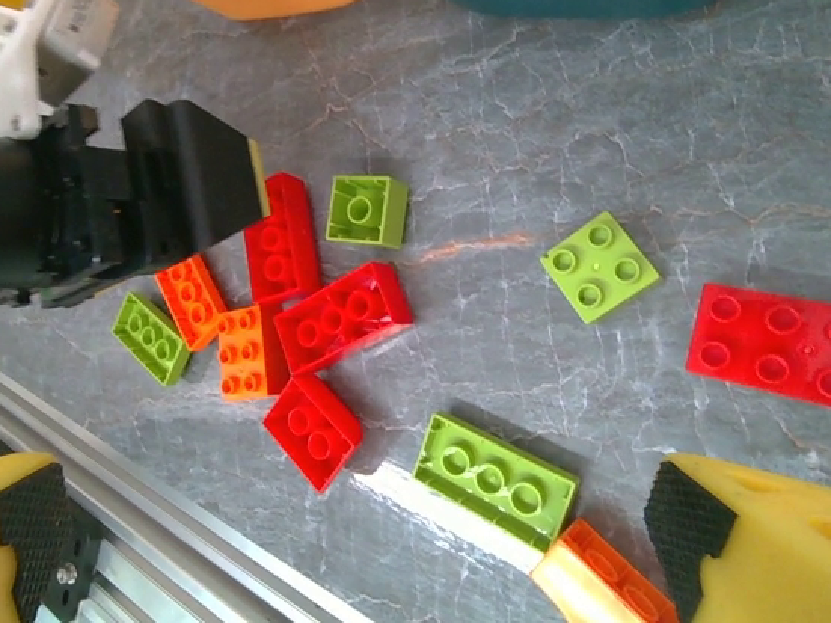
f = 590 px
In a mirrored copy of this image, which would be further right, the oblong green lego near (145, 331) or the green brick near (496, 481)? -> the oblong green lego
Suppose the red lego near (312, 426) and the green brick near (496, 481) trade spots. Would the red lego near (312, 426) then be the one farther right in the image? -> yes
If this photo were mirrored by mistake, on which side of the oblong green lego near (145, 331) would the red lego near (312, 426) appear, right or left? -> left
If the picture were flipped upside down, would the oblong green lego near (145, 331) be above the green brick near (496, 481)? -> no
